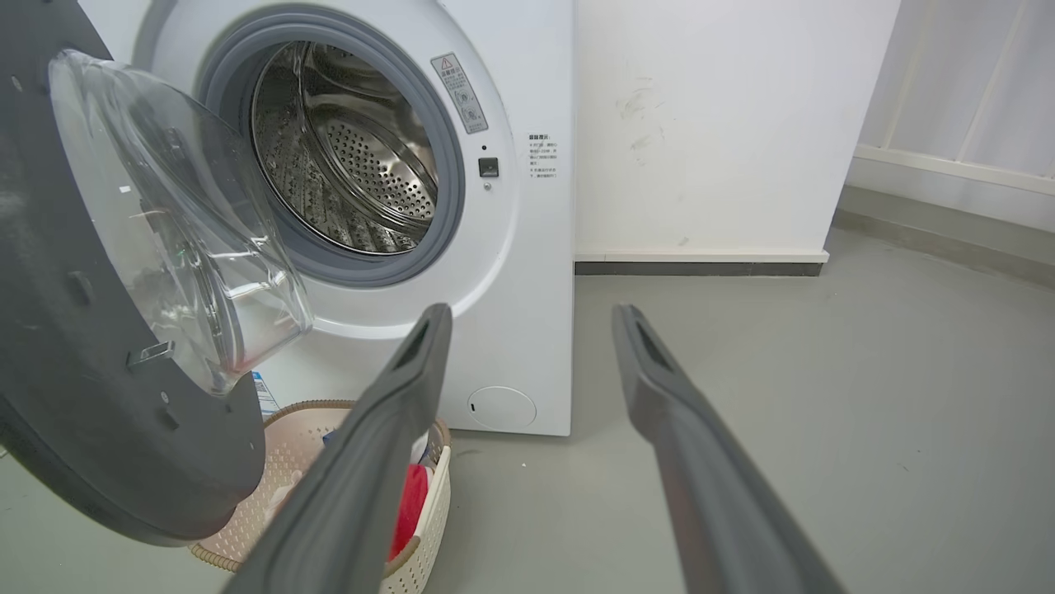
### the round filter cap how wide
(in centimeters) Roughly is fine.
11 centimeters or so.

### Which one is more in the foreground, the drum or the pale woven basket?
That would be the pale woven basket.

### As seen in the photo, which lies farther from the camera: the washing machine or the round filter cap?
The round filter cap is more distant.

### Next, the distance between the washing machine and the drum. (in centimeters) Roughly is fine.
I'd say 57 centimeters.

